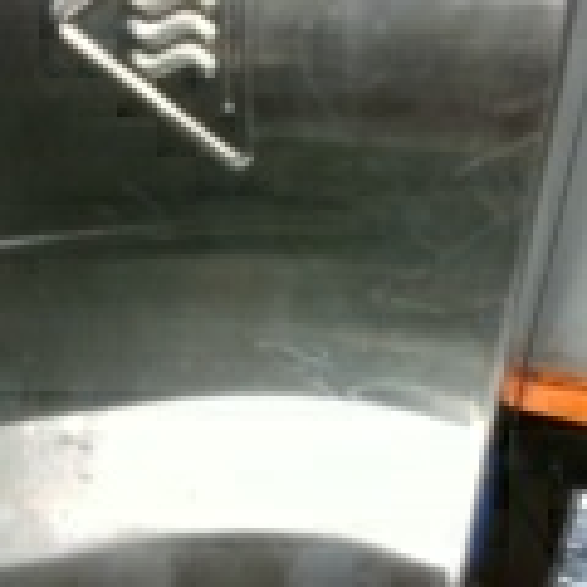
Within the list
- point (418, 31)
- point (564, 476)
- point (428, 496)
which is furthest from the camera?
point (564, 476)

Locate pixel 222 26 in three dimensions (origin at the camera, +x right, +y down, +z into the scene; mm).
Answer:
(-13, -39, 100)

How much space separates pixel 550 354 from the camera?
1.069 ft

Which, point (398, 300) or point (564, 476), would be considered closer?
point (398, 300)

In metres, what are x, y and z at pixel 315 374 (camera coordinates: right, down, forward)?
(0.000, 0.009, 0.122)

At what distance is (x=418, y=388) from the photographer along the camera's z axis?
0.118 meters

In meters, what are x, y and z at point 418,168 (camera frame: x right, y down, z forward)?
(0.014, -0.020, 0.102)

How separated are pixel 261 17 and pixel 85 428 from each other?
0.265 feet

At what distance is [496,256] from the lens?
0.346 feet

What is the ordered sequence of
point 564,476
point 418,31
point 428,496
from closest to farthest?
1. point 418,31
2. point 428,496
3. point 564,476

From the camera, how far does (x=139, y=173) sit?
11.3 cm

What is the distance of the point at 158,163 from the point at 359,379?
0.046 meters

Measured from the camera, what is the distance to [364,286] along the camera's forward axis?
4.42 inches

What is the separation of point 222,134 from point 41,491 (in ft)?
0.277

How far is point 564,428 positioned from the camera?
327mm

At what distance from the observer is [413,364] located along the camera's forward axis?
117mm

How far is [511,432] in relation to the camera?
1.089 feet

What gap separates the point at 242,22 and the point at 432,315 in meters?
0.049

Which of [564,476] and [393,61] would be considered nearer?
[393,61]

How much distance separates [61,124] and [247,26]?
0.033 meters

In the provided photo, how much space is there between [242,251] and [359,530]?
56 mm

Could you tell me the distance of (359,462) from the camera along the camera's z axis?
0.128 metres
